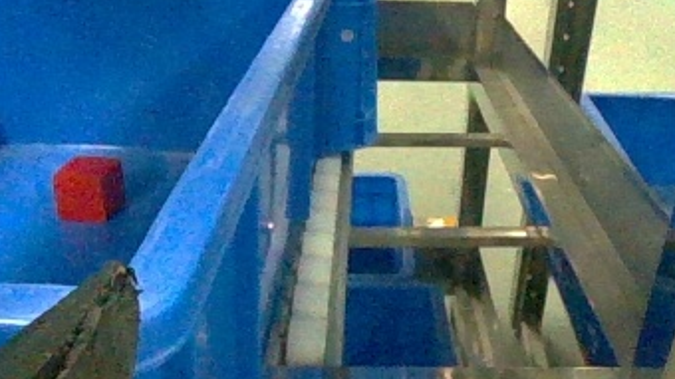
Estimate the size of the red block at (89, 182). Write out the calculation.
Actual size ≈ 4.4 cm
Edge pixels: (89, 157), (89, 221)
Apparent size = 221 - 157 = 64 px
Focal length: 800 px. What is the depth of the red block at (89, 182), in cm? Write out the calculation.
Distance from the camera = focal length × actual size / apparent size = 800 × 4.4 / 64 = 55.0 cm
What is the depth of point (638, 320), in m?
0.497
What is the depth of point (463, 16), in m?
1.073
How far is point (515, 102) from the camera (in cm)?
93.6
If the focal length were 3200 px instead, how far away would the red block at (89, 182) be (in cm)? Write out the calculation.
Distance from the camera = focal length × actual size / apparent size = 3200 × 4.4 / 64 = 220.0 cm
